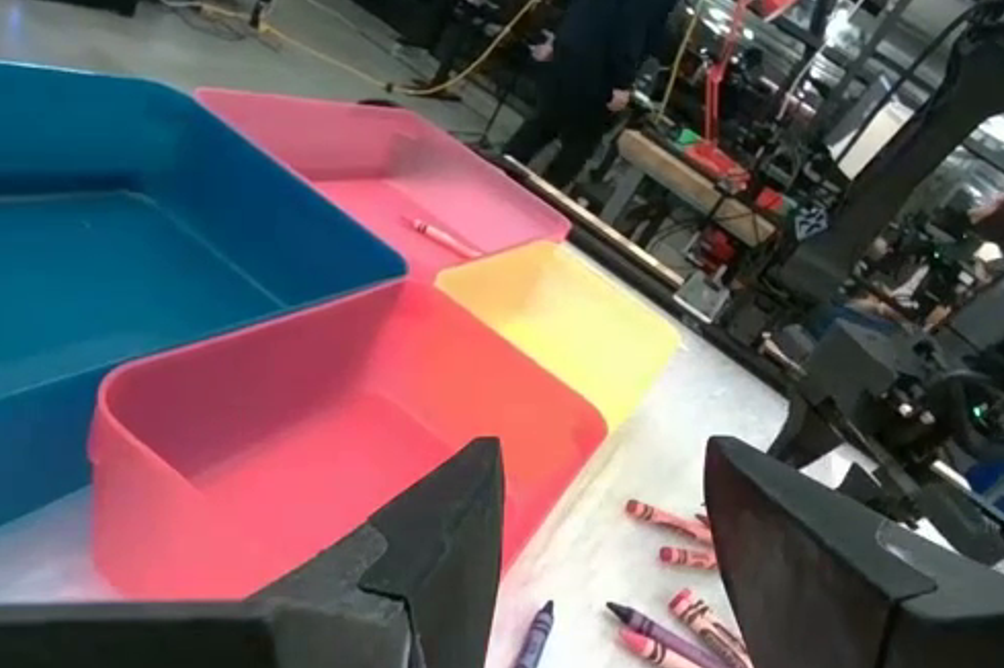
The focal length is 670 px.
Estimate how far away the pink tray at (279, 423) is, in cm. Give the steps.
Real size ~ 21.5 cm
Edge pixels: (94, 469), (588, 405)
Apparent size = sqrt((588 - 94)**2 + (469 - 405)**2) = 498 px
Depth = focal length * real size / apparent size = 670 * 21.5 / 498 = 28.9 cm
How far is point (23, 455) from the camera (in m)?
0.205
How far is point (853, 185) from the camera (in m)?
0.647
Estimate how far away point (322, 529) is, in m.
0.276
